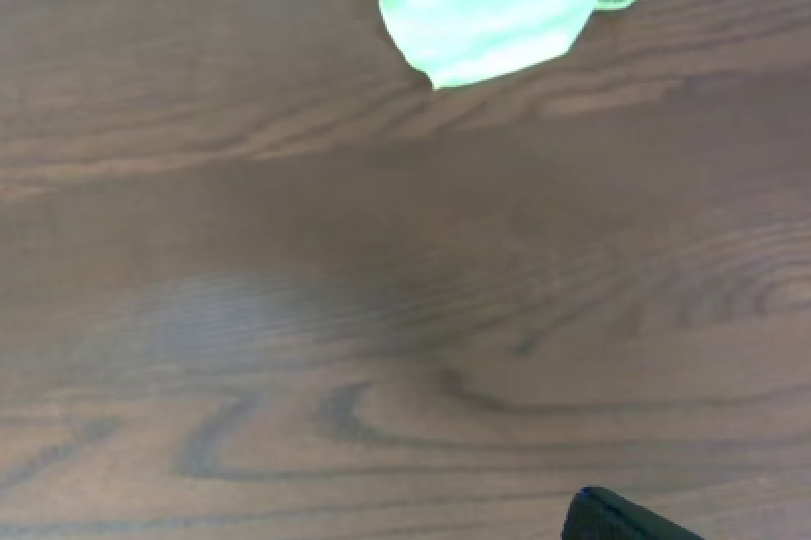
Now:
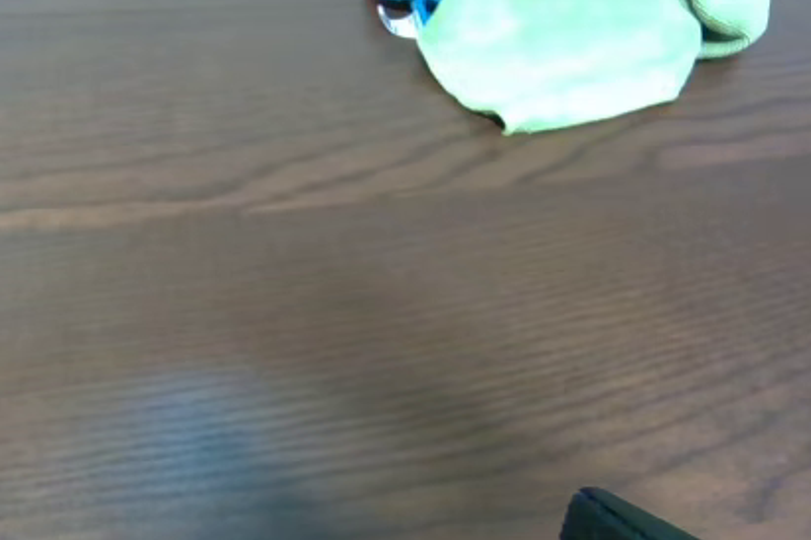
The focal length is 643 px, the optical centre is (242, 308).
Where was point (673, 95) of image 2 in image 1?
[564, 51]
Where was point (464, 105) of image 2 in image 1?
[408, 62]
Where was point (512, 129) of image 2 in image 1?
[438, 85]
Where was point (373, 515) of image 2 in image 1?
[319, 354]
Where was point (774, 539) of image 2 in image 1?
[529, 364]
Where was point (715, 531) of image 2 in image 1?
[499, 361]
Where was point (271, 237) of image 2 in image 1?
[266, 179]
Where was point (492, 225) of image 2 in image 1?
[412, 167]
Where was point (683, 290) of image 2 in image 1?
[526, 215]
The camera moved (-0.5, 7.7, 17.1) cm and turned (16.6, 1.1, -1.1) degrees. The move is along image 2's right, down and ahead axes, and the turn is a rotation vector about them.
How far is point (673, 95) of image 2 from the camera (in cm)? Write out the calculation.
Match in image 1: (564, 51)
Lens distortion: small
Corrected for the turn = (564, 51) rotated by (-16.6, -1.1, 1.1) degrees = (531, 256)
Parallax in y = 256 - 95 = 161 px
Pixels from centre = 256 - 308 = -52 px
Depth = (focal length · move down - pixels from centre · move ahead) / parallax = (643 · 7.7 - (-52) · 17.1) / 161 = (4951.1 - (-889.2)) / 161 = 5840.3 / 161 = 36.3 cm
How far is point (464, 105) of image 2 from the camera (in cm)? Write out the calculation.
Match in image 1: (408, 62)
Lens distortion: small
Corrected for the turn = (408, 62) rotated by (-16.6, -1.1, 1.1) degrees = (388, 263)
Parallax in y = 263 - 105 = 158 px
Pixels from centre = 263 - 308 = -45 px
Depth = (focal length · move down - pixels from centre · move ahead) / parallax = (643 · 7.7 - (-45) · 17.1) / 158 = (4951.1 - (-769.5)) / 158 = 5720.6 / 158 = 36.2 cm
